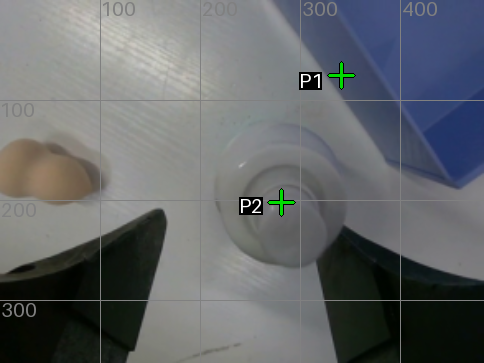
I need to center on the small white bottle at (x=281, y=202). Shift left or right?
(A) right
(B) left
A
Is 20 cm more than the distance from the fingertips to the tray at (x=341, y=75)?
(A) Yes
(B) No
A
